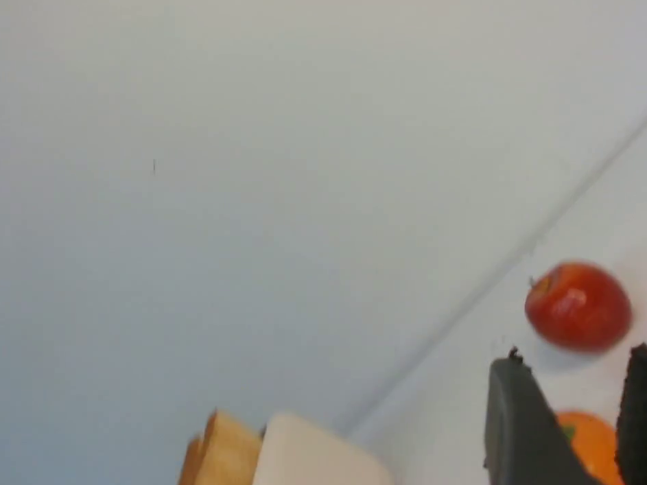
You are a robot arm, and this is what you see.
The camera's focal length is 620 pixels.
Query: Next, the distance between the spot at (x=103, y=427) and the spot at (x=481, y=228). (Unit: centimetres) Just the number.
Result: 63.2
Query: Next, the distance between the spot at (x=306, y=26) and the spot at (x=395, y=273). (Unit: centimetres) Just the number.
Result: 32.7
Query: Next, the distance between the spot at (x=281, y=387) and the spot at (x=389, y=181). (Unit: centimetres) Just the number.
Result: 34.8
